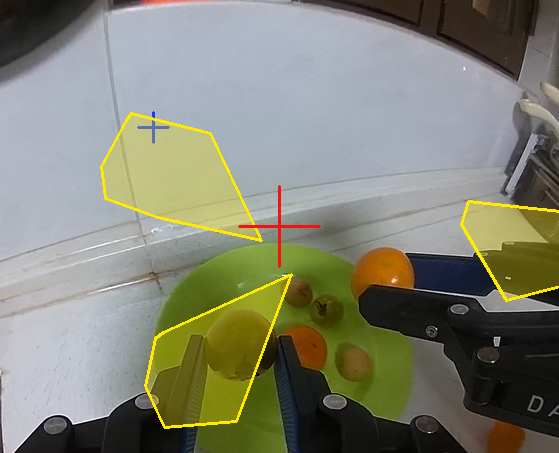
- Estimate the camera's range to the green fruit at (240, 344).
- Around 4in
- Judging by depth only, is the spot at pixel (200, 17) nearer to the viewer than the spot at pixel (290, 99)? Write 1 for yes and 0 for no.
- 1
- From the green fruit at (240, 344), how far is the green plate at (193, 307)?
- Around 6in
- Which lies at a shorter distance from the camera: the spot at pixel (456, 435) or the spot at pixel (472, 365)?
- The spot at pixel (472, 365)
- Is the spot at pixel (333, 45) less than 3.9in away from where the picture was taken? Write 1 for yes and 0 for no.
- 0
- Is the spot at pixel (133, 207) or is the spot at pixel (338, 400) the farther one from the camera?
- The spot at pixel (133, 207)
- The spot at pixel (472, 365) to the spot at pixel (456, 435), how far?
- Around 8in
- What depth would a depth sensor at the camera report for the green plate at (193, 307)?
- Around 10in
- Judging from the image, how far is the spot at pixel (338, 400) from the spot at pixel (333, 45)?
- Around 10in
